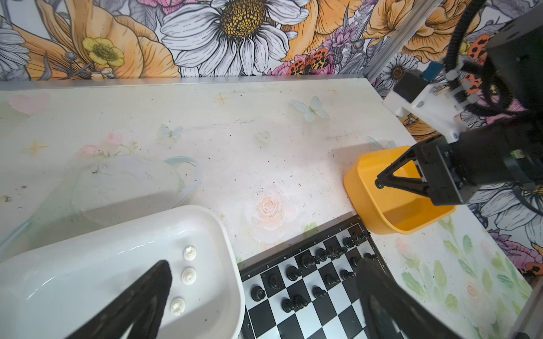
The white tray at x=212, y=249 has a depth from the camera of 0.299 m.
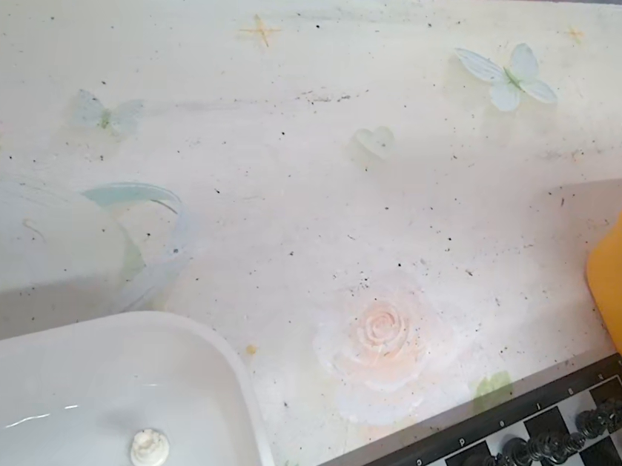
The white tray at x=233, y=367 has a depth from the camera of 0.257 m.
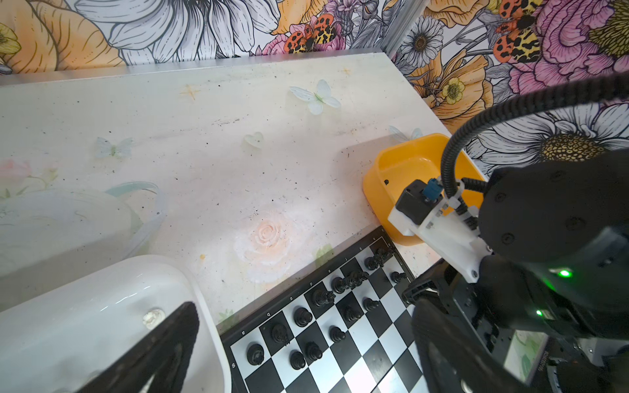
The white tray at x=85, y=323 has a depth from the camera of 0.221 m.
